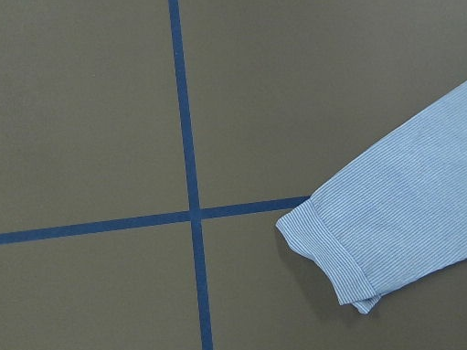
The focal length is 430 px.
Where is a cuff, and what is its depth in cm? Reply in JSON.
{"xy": [305, 234], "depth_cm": 40.1}
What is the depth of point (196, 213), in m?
0.408
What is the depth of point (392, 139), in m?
0.425
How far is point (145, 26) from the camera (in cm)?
43.6
